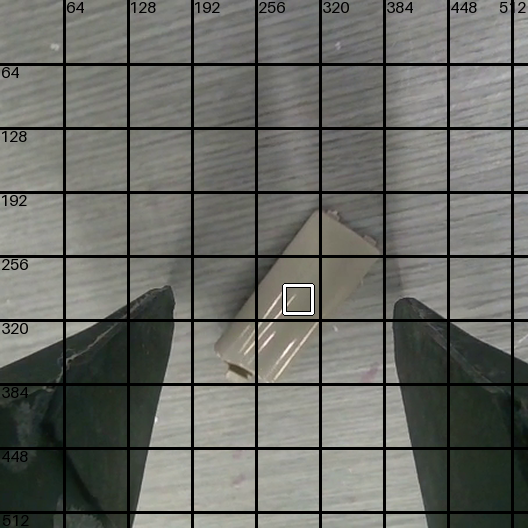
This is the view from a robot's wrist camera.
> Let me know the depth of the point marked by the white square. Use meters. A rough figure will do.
0.15 metres
